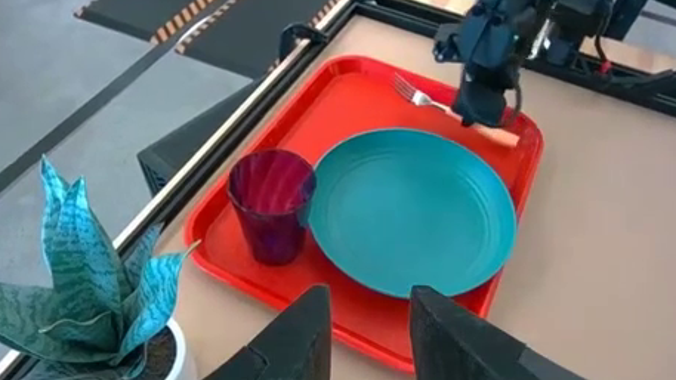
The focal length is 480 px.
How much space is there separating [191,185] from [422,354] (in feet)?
1.887

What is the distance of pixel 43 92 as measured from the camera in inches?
83.80

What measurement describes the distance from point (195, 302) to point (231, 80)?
184.2cm

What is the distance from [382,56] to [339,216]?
38.7 centimetres

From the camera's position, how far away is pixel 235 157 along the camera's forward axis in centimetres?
66.9

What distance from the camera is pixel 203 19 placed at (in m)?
2.573

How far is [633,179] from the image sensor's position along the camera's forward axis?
2.279ft

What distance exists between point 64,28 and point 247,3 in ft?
3.124

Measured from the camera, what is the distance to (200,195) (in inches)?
24.61

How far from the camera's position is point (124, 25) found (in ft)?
8.229

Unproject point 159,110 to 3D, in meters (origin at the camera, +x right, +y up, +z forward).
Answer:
(-0.777, 0.344, 2.087)

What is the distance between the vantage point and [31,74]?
2.206 metres

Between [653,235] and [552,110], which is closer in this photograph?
[653,235]

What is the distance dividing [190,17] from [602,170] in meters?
2.395

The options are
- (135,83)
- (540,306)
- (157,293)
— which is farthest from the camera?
(135,83)

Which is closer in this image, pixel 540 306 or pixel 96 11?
pixel 540 306

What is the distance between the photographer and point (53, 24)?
247.9 centimetres

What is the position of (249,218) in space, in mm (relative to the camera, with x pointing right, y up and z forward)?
(-89, -28, 477)

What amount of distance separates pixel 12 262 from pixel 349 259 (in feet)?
4.943

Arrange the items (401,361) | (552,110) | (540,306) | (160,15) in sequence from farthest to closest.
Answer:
(160,15) > (552,110) > (540,306) > (401,361)

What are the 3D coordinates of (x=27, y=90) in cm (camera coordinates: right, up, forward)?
(-138.7, 44.1, 212.9)

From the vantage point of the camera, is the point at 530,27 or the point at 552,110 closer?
the point at 530,27

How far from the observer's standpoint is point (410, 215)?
1.978 ft
